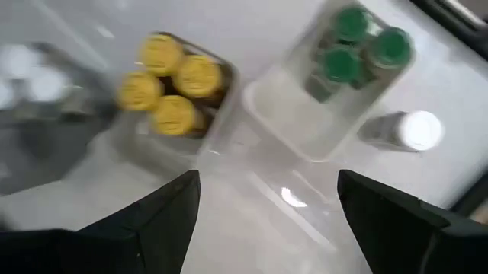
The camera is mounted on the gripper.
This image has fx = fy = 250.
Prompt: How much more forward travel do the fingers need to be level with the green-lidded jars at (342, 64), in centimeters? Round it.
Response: 19 cm

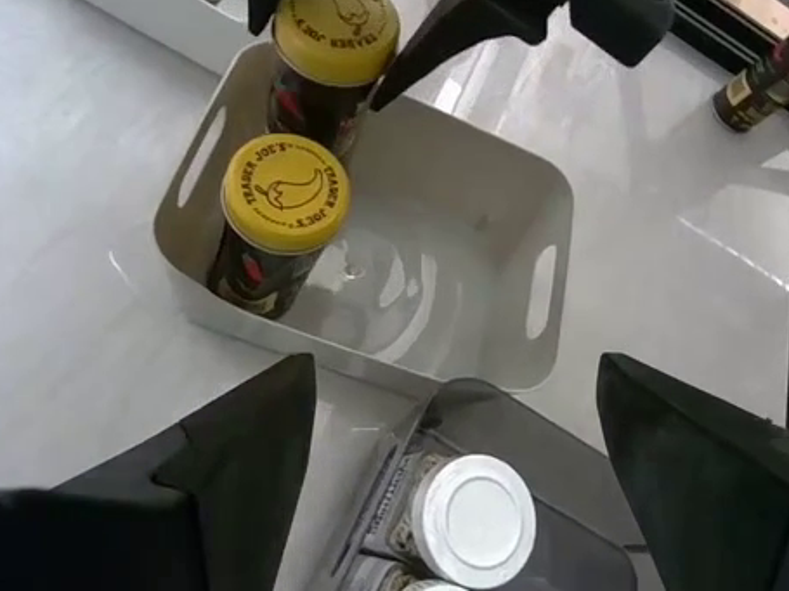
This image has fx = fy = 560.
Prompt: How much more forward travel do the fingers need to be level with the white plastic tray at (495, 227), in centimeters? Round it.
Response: 26 cm

